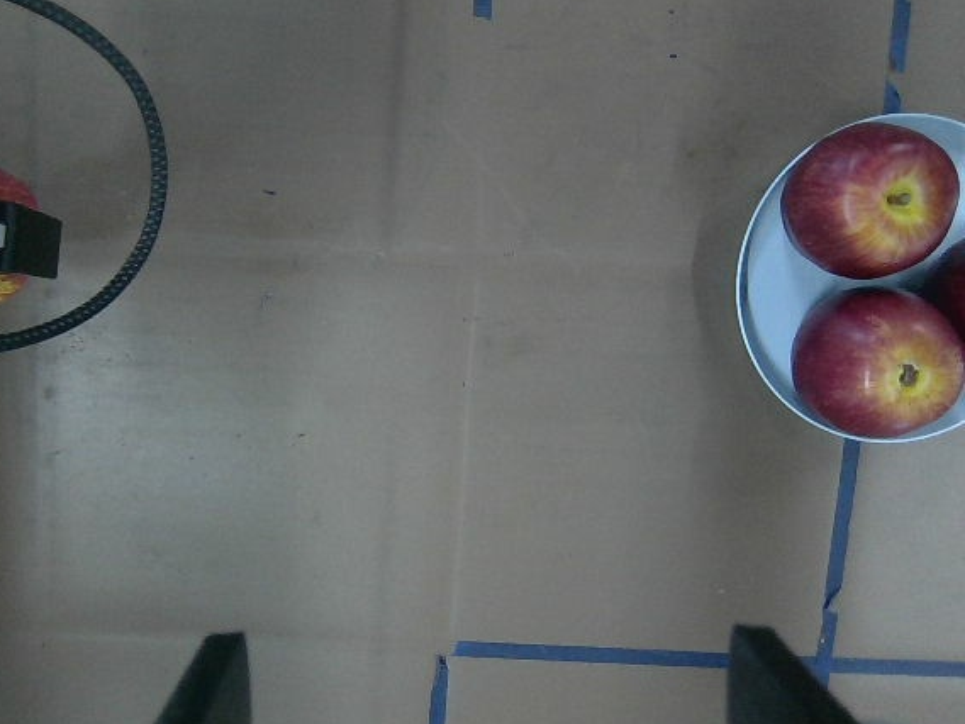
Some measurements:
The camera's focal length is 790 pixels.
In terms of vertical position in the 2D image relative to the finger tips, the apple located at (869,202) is further up.
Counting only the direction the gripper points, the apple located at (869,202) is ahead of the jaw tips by 9.3 inches.
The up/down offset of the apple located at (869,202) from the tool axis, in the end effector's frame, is 4.4 inches up.
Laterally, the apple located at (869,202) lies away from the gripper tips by 8.0 inches right.
